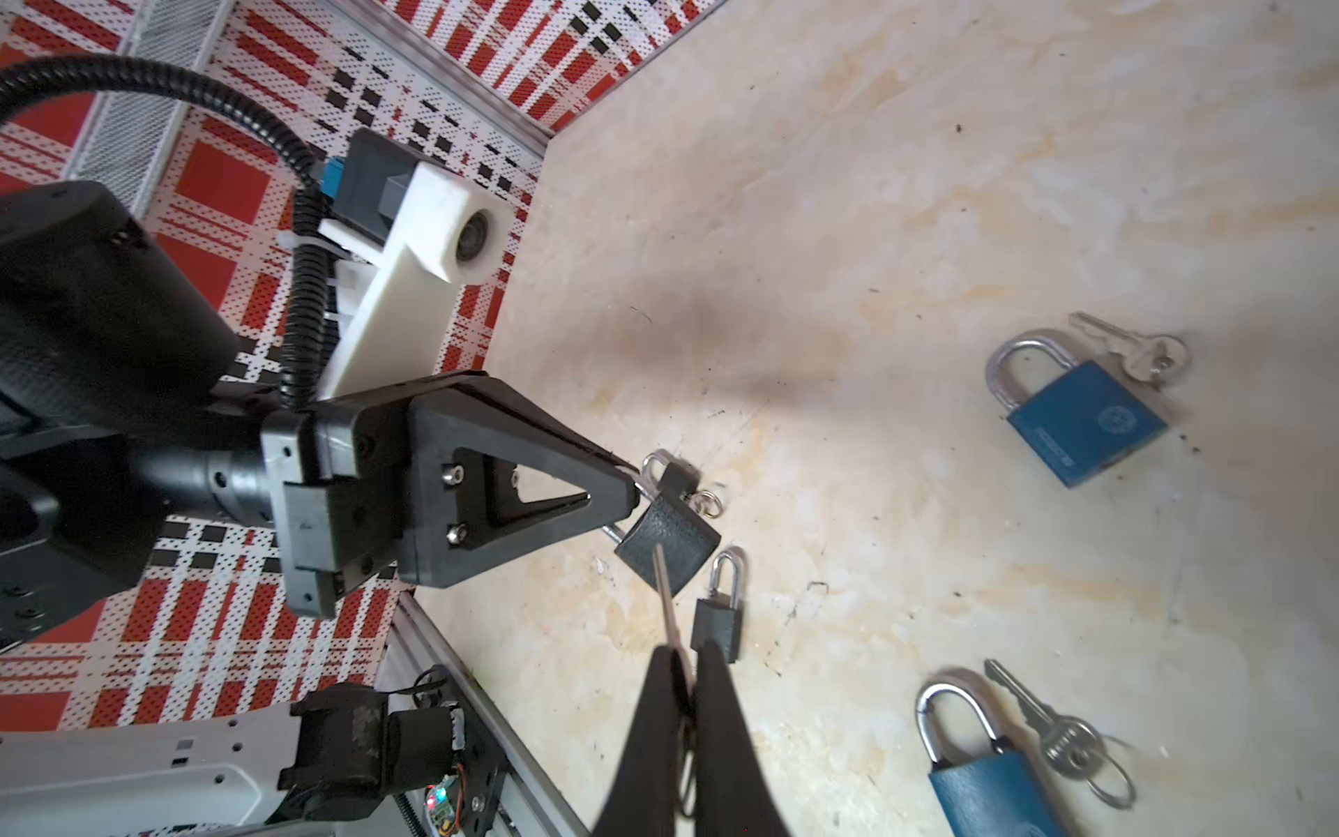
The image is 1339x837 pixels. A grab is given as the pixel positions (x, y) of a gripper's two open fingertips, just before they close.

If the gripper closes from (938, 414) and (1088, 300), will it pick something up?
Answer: No

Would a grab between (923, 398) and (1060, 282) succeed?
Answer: No

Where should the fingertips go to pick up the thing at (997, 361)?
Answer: [[990, 444], [1126, 349]]

